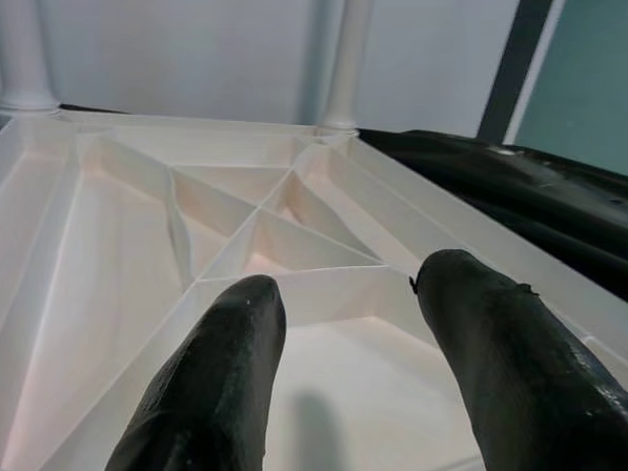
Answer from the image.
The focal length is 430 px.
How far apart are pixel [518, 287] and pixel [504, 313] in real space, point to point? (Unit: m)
0.010 m
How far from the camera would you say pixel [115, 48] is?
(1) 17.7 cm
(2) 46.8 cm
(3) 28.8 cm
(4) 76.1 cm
(2) 46.8 cm
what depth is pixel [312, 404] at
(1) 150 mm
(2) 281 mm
(1) 150 mm
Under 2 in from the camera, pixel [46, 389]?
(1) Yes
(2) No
(2) No
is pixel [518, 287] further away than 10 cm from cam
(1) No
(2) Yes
(1) No
